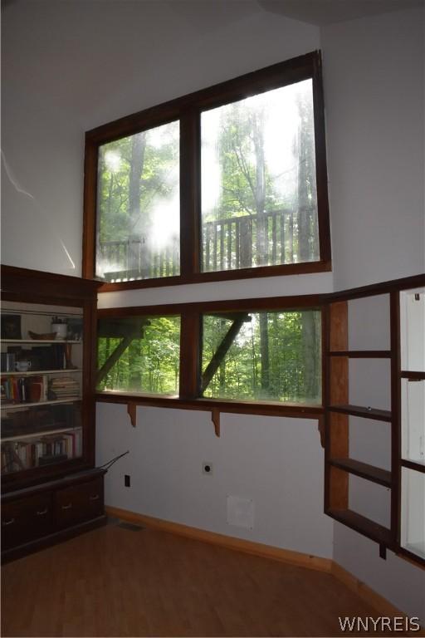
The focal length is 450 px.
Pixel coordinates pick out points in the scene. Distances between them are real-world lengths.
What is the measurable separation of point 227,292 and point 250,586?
2157 millimetres

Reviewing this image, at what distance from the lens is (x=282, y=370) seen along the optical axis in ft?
11.6

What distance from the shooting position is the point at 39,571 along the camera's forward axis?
10.5 ft

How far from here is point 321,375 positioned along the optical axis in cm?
336

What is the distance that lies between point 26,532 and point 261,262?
2.79 metres

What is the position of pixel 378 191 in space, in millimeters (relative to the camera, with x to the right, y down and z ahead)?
(1067, -821, 2908)

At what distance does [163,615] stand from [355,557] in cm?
127

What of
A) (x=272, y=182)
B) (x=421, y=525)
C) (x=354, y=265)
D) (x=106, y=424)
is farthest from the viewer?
(x=106, y=424)

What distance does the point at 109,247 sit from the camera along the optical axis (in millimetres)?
4559

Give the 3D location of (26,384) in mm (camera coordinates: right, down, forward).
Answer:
(-1555, 546, 3783)

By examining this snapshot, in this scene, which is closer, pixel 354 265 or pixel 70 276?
pixel 354 265

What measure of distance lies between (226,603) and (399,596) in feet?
3.35

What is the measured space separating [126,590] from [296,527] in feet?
4.15

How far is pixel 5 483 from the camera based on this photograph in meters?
3.51

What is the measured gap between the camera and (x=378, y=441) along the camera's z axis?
2.84m

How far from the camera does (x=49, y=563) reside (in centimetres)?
332

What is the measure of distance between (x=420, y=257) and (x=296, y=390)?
1.37 metres

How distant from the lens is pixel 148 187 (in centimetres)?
433

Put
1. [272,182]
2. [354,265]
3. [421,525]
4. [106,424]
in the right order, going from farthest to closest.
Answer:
[106,424], [272,182], [354,265], [421,525]

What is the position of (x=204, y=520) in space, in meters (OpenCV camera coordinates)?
(-0.07, 1.67, 3.75)

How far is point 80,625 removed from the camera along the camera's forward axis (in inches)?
101

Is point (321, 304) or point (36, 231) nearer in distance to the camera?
point (321, 304)
